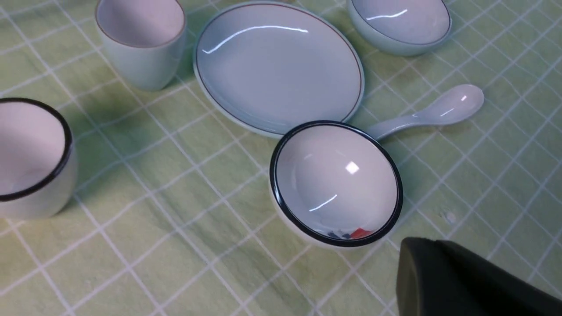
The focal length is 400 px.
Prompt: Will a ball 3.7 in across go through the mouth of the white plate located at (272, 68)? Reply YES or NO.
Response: YES

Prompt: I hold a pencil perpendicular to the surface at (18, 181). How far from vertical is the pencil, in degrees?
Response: 68

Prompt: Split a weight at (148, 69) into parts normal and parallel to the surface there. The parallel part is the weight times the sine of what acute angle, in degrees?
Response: 78

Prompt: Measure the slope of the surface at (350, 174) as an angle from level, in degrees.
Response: 37

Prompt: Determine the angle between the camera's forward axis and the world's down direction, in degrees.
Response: 32

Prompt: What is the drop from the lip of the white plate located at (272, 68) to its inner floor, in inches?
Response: 0.5

